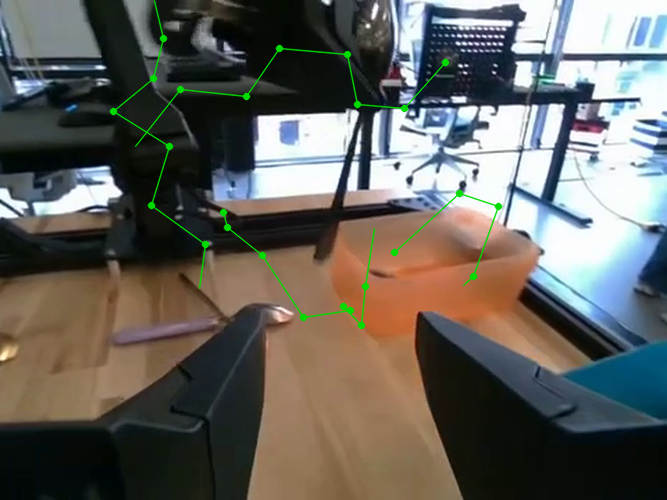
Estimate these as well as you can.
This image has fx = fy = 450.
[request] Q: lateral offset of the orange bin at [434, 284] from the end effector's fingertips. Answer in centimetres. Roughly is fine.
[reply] 10 cm right.
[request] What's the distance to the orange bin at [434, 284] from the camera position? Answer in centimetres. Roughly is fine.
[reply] 41 cm.
